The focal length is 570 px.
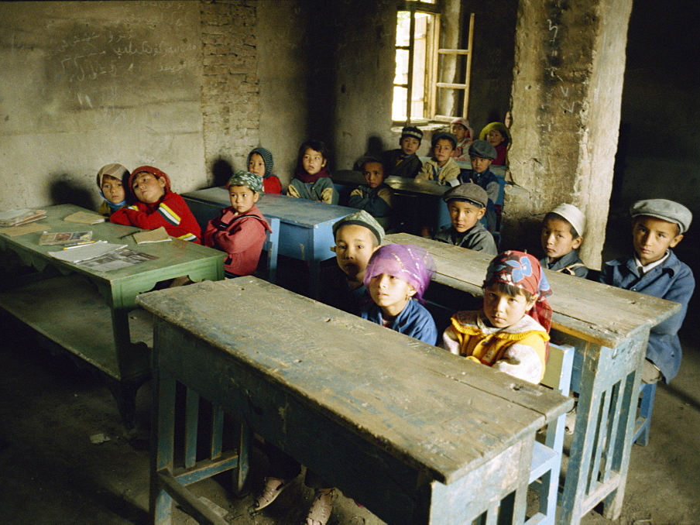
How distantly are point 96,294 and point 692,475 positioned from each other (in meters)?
4.00

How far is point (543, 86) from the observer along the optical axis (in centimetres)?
324

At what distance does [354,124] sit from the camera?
749 cm

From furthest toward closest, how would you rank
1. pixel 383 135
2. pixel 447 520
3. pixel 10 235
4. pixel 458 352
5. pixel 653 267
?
pixel 383 135
pixel 10 235
pixel 653 267
pixel 458 352
pixel 447 520

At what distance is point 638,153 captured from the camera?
25.4 ft

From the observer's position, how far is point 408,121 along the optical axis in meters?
8.29

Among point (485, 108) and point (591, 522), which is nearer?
point (591, 522)

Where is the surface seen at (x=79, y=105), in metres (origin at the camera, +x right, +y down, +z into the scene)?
(-2.36, -1.37, 4.98)

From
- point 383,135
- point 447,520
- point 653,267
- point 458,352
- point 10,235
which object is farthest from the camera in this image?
point 383,135

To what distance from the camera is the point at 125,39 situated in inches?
204

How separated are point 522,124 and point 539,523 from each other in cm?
224

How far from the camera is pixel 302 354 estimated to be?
1838 mm

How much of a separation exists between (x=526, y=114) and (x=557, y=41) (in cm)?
43

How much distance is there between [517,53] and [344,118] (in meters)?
4.23

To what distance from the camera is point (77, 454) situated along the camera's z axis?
2999 millimetres

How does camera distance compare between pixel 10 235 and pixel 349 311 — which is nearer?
pixel 349 311

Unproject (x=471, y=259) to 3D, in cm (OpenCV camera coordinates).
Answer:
(63, -2, 294)

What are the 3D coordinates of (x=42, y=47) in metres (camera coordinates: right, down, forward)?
(-2.51, -1.76, 4.67)

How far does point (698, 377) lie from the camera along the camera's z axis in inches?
151

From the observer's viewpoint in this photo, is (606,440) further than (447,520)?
Yes

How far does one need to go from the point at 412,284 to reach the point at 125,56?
423cm

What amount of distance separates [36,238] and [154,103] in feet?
7.58

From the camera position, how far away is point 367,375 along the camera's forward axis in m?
1.70
